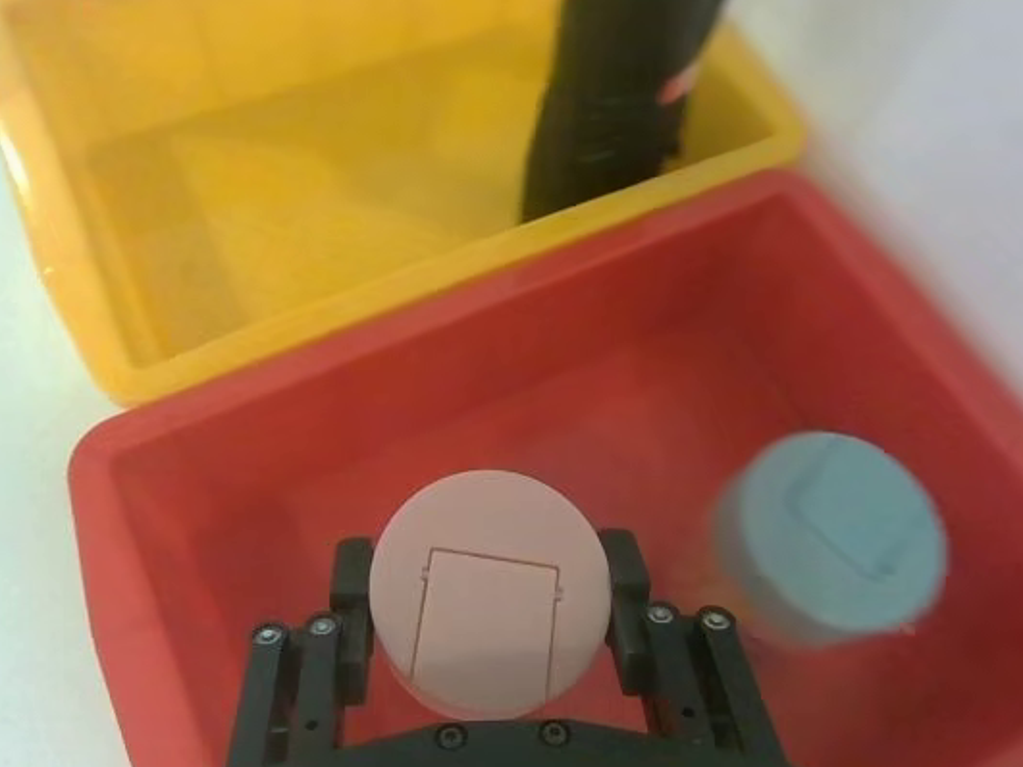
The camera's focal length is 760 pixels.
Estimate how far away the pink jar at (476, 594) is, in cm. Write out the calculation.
Physical size ≈ 5.1 cm
Edges: (370, 594), (611, 594)
Size in the image = 611 − 370 = 241 px
Depth = focal length × physical size ÷ size in the image = 760 × 5.1 ÷ 241 = 16.1 cm
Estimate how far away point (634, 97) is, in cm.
22.0
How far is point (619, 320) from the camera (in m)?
0.26
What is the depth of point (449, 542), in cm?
16.5
